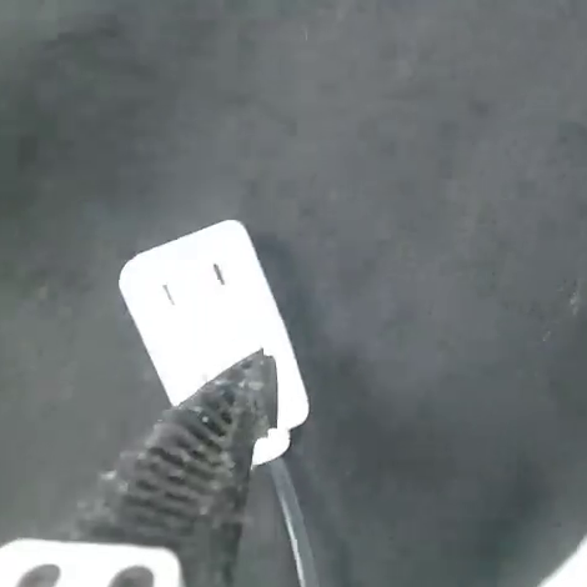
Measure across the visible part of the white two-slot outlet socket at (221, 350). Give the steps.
Actual span ≈ 3.5 cm
Opposite edges: (159, 375), (285, 325)
Span in pixels = √((285 - 159)² + (375 - 325)²) = 136 px
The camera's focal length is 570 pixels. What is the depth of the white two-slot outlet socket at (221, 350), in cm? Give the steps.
Depth = focal length × actual span / span in pixels = 570 × 3.5 / 136 = 14.7 cm
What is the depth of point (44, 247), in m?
0.141
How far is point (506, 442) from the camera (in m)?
0.166
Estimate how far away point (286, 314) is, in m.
0.153
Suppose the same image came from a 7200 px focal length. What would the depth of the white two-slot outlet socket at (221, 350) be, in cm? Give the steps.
Depth = focal length × actual span / span in pixels = 7200 × 3.5 / 136 = 185.3 cm
